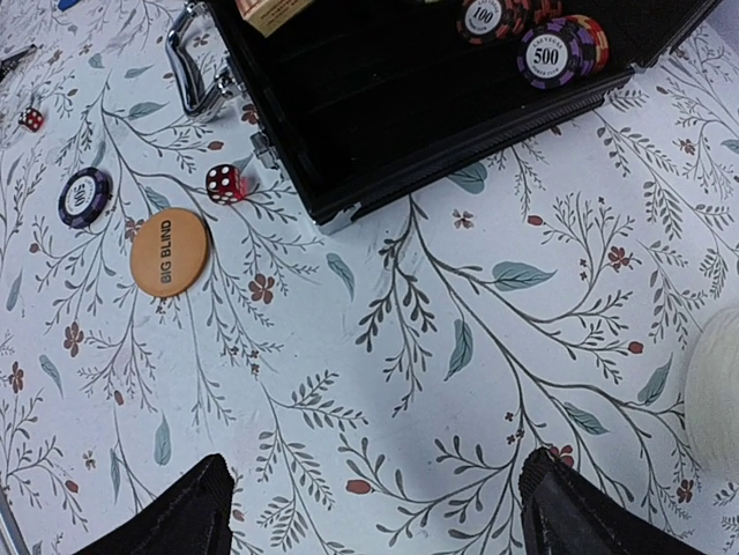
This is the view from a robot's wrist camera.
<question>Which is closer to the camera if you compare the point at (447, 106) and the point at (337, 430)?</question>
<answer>The point at (337, 430) is the nearer one.</answer>
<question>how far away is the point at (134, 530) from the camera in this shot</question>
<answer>That's 5.5 cm.</answer>
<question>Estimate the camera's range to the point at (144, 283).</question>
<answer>Around 18.2 cm.</answer>
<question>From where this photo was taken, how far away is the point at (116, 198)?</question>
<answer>Roughly 20.0 cm from the viewpoint.</answer>
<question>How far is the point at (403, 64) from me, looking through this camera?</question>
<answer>Depth: 20.6 cm.</answer>
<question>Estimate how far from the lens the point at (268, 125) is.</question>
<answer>It's about 16.9 cm away.</answer>
